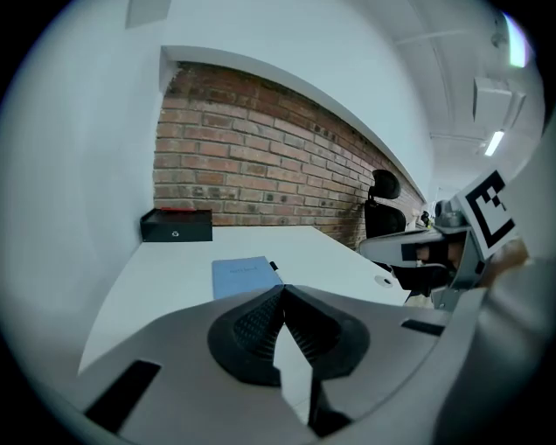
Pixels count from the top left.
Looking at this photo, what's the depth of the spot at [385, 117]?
About 63.8 centimeters

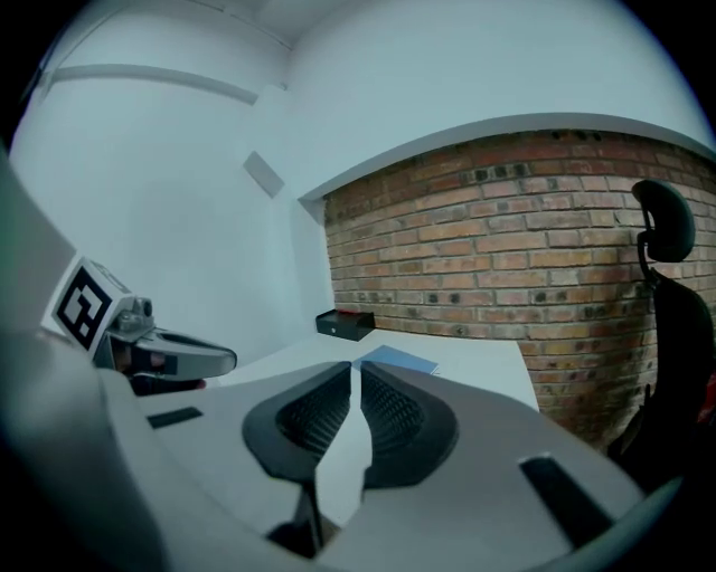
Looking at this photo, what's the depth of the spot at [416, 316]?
About 63.4 centimeters

